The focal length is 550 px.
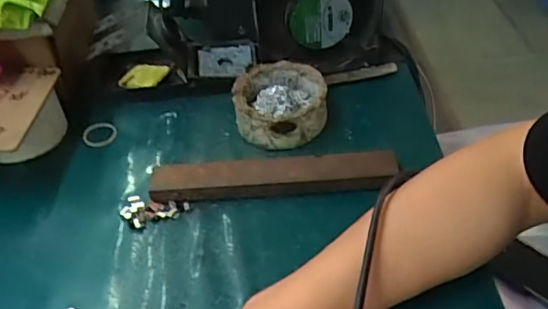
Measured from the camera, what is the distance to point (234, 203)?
43.2 cm

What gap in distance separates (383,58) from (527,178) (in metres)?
0.251

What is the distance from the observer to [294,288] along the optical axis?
1.026ft

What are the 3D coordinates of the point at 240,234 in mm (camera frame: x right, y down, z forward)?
(-25, 60, 408)

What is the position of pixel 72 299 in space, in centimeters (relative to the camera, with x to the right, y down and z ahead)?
(-13.8, 9.9, 37.0)

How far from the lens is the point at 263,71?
517mm

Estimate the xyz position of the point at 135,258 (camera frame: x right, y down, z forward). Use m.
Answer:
(-0.102, 0.076, 0.400)

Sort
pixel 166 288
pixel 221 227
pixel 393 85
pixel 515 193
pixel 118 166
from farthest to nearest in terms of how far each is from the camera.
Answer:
pixel 393 85 → pixel 118 166 → pixel 221 227 → pixel 166 288 → pixel 515 193

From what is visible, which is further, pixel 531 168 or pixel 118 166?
pixel 118 166

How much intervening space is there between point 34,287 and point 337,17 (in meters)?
0.350

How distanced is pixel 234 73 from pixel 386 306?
1.005 feet

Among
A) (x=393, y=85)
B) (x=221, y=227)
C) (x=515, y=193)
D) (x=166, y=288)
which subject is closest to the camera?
(x=515, y=193)

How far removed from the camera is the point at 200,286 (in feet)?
1.232

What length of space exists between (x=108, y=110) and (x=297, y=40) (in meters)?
0.202

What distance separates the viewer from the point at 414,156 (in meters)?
0.493

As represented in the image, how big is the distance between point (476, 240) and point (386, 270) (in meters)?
0.068

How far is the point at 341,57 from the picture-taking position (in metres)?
0.556

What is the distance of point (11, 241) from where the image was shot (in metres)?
0.426

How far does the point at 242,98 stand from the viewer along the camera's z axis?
48.7 cm

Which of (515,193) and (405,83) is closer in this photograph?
(515,193)

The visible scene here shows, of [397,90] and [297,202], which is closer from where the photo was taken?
[297,202]

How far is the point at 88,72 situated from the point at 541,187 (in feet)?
1.401

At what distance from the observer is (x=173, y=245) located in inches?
15.98
